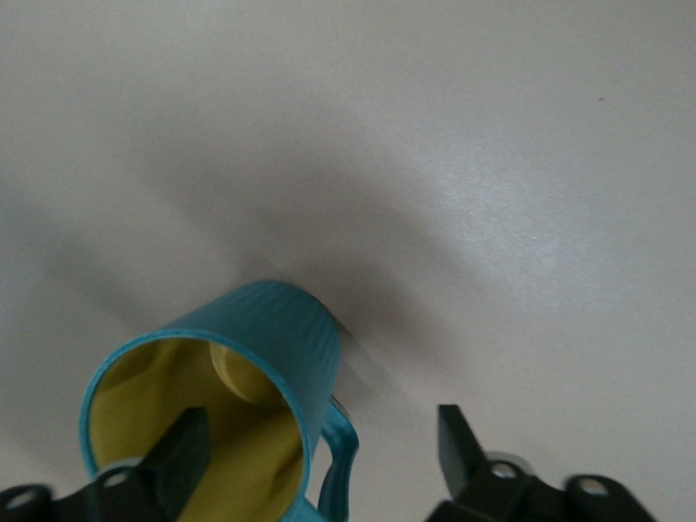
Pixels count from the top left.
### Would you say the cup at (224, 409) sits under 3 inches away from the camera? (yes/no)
No.

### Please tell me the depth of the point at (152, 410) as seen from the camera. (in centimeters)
18 centimeters.

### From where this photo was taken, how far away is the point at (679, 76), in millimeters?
188 millimeters.

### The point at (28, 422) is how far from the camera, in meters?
0.26 meters.

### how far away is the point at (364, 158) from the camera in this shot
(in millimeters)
211 millimeters.

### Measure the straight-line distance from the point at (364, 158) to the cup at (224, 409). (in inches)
6 inches.

